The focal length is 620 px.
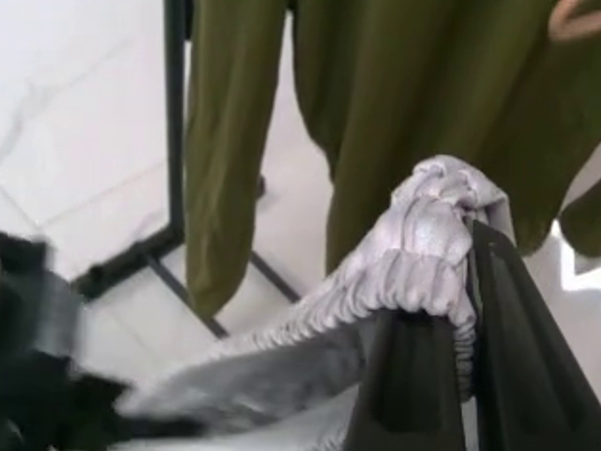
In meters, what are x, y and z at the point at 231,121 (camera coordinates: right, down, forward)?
(-0.067, -0.104, 0.645)

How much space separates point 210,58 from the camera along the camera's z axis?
603 millimetres

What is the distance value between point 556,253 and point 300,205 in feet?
1.859

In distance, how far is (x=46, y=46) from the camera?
1.403 metres

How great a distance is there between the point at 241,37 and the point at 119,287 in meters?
0.661

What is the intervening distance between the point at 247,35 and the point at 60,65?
93.6cm

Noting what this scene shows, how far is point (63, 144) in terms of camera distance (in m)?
1.269

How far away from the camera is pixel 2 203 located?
3.867ft

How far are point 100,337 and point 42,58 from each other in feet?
2.134

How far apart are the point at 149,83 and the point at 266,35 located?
882 mm

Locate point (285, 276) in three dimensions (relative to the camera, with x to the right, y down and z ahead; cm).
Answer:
(-2.7, 9.5, 116.9)

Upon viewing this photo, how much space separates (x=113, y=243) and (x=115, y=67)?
44.1cm

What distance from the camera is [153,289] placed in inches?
44.22

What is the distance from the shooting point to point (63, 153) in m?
1.255

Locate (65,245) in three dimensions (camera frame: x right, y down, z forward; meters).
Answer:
(-0.406, 0.037, 1.151)

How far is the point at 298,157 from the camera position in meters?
1.339

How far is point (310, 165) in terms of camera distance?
1.333 m

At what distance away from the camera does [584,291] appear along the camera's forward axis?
124.8 centimetres
